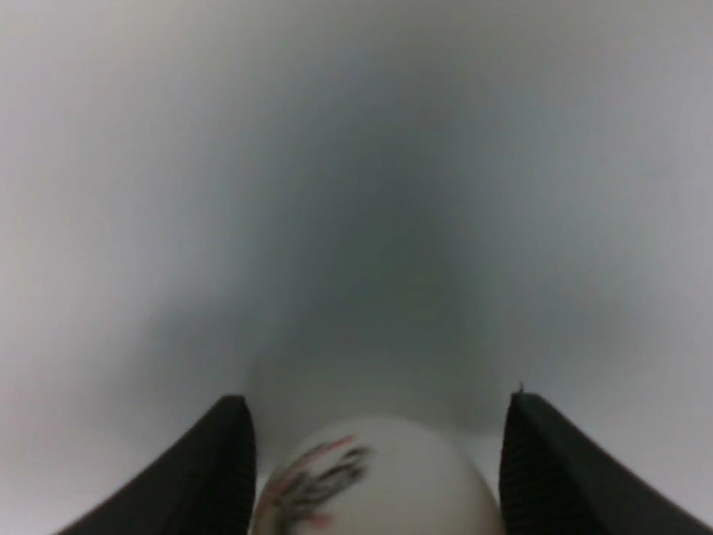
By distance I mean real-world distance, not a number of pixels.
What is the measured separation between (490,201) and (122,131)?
64 millimetres

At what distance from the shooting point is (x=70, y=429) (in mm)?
119

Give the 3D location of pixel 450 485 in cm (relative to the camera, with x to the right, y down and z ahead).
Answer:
(1.3, 3.1, 9.4)

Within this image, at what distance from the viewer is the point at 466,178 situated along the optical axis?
0.388 feet

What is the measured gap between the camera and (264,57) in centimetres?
11.4

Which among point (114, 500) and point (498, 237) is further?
point (498, 237)

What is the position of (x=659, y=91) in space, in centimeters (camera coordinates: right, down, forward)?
(5.3, -3.1, 11.8)

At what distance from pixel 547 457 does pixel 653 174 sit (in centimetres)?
5.7

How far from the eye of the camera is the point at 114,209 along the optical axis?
0.379ft

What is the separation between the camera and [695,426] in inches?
5.01

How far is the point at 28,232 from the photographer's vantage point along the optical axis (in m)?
0.115

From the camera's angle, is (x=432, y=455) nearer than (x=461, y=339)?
Yes

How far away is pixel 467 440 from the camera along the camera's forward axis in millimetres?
125

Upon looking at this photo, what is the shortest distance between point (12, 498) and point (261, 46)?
3.55 inches

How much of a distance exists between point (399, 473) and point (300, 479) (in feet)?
0.046

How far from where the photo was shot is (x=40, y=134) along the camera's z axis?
0.373 feet

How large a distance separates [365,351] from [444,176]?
0.113ft

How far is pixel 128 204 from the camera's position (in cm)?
11.6

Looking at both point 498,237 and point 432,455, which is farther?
point 498,237

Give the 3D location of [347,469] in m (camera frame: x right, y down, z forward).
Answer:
(-0.001, 0.028, 0.093)
